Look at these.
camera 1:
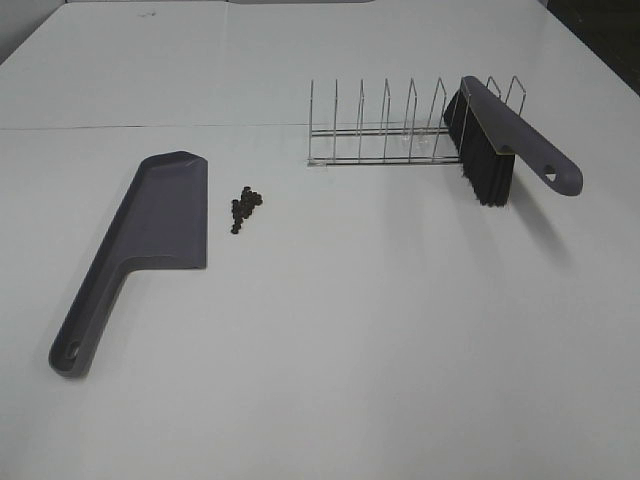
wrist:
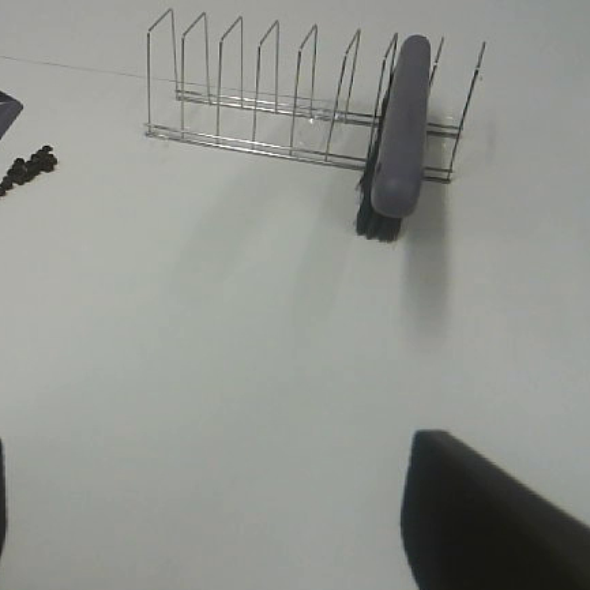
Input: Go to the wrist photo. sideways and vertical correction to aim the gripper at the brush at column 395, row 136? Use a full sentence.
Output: To center the brush at column 395, row 136 on the tool axis, the gripper moves 0.129 meters right and 0.016 meters up.
